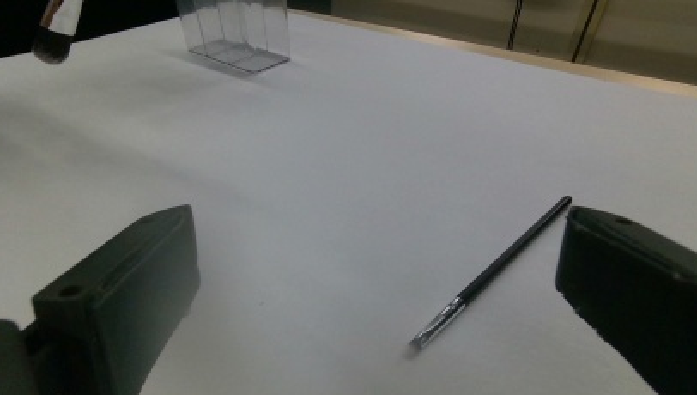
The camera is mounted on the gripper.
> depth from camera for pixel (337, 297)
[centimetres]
~18.1 centimetres
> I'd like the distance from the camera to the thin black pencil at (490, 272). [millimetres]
~190 millimetres
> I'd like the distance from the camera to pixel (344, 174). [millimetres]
~259 millimetres
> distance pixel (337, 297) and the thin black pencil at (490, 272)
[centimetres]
~7.8 centimetres
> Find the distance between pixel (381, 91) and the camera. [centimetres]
~36.2 centimetres
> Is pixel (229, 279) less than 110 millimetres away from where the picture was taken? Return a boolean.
false
